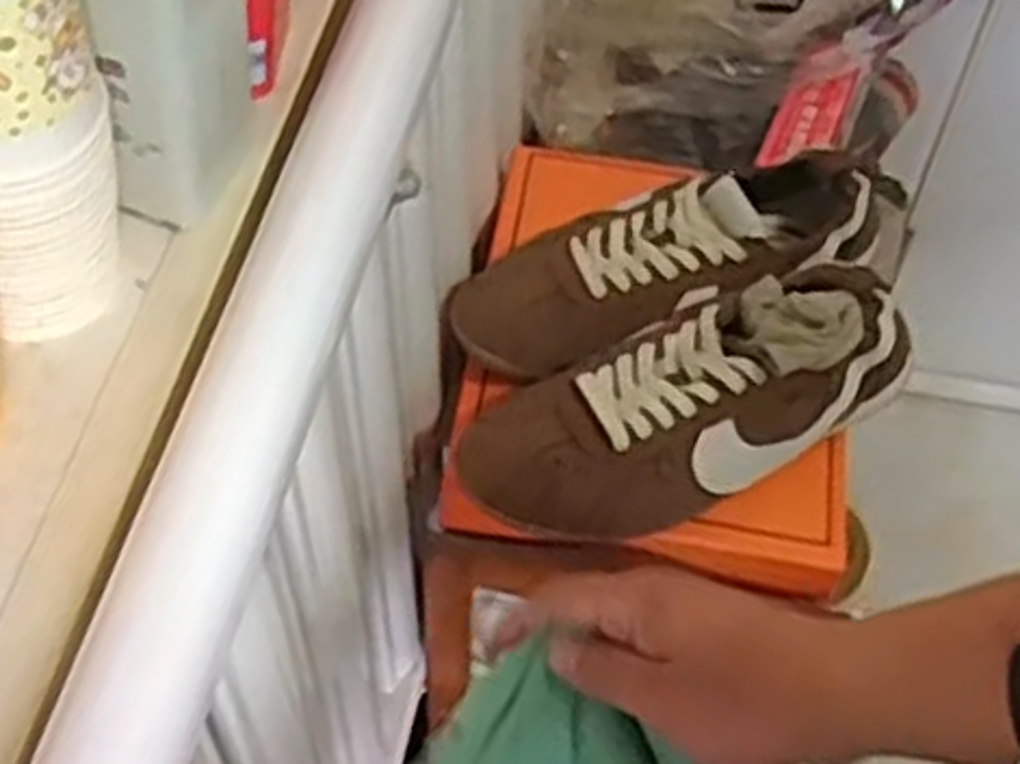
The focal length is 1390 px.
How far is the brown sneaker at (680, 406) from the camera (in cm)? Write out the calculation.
Edge pixels: (471, 499), (892, 295)
True size across the line of sight ≈ 25.6 cm
Size in the image = √((892 − 471)² + (499 − 295)²) = 468 px
Distance from the camera = focal length × true size / size in the image = 1390 × 25.6 / 468 = 76.0 cm
